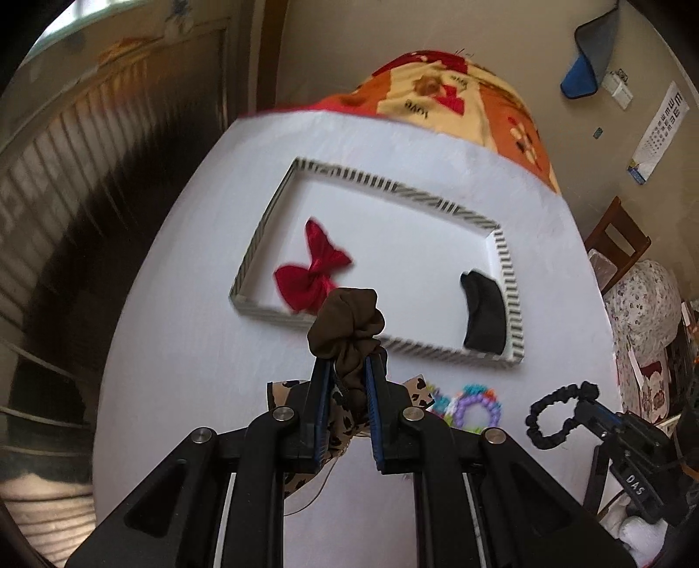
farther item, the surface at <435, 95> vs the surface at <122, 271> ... The surface at <435, 95>.
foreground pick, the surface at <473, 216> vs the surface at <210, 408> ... The surface at <210, 408>.
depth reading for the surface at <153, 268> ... 253 mm.
